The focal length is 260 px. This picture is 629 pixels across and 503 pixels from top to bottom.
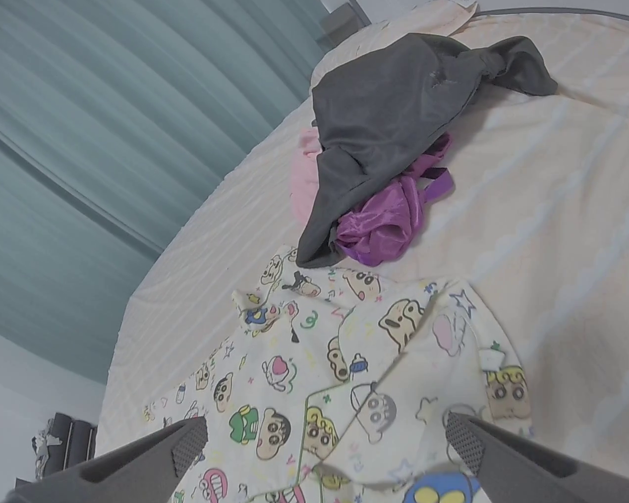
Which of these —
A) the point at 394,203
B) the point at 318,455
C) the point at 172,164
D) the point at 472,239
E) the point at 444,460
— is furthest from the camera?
the point at 172,164

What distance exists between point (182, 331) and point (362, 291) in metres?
0.474

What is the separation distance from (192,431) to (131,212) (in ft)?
5.475

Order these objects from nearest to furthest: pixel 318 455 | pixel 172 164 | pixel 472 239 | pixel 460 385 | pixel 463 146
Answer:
pixel 460 385 → pixel 318 455 → pixel 472 239 → pixel 463 146 → pixel 172 164

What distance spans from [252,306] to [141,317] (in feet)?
2.697

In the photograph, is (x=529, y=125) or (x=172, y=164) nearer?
(x=529, y=125)

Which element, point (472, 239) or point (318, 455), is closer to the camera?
point (318, 455)

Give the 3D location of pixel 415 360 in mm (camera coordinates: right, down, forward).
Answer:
(84, 88, 190)

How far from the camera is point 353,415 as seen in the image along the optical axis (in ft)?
0.633

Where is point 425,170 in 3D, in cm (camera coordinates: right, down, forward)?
(13.4, -10.1, 29.7)

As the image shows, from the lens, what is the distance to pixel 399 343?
196mm

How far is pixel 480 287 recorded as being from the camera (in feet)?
0.638

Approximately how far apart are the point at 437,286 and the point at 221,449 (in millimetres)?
318

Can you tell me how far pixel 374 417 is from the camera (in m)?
0.182

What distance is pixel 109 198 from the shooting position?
4.116 feet

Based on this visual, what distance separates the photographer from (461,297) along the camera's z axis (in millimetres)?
186

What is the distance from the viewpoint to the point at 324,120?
0.380 meters

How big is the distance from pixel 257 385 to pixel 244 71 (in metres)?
1.487

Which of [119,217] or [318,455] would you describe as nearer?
[318,455]

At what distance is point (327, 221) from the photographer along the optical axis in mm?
295

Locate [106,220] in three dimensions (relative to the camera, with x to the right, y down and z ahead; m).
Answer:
(-1.241, -0.230, 1.295)

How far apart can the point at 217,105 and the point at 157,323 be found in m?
1.144

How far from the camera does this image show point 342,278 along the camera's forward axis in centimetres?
28.2
